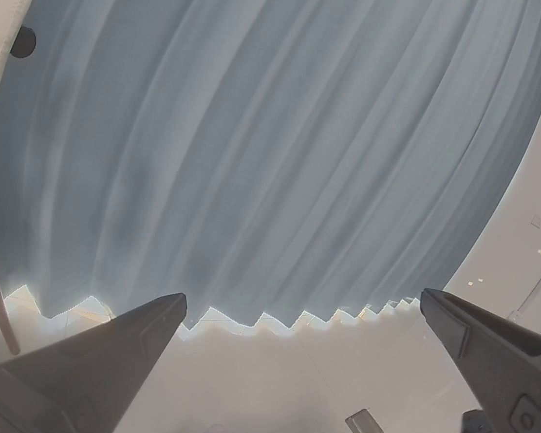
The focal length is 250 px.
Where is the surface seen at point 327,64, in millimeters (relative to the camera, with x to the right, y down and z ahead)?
(117, -315, 455)

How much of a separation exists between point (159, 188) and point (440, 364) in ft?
5.11

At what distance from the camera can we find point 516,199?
1324 mm

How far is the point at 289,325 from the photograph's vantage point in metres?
0.96

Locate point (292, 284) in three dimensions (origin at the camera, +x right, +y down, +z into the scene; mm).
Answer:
(73, 231, 858)

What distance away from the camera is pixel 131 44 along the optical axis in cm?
33.9

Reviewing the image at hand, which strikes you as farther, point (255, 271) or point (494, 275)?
point (494, 275)

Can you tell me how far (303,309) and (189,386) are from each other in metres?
0.48

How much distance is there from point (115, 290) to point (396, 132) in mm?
879

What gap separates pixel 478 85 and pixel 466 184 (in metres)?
0.47

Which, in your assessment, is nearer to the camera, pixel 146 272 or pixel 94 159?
pixel 94 159

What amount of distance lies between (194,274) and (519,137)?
5.971 ft

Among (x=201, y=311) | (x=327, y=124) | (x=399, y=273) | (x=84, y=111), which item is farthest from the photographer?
(x=399, y=273)

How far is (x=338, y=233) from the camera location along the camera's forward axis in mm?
803

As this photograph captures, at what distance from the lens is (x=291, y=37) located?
1.380 feet

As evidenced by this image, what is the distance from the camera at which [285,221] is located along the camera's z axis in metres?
0.69

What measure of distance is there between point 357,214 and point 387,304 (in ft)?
2.89

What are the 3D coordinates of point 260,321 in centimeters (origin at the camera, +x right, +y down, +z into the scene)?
(-4.3, 41.7, 98.5)

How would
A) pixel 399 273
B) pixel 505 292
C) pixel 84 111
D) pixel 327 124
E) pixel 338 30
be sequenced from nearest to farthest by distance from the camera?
pixel 84 111 < pixel 338 30 < pixel 327 124 < pixel 399 273 < pixel 505 292

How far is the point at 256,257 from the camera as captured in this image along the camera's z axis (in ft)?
2.46

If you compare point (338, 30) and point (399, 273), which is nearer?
point (338, 30)

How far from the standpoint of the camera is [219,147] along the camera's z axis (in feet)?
1.71

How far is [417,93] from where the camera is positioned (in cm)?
59.7
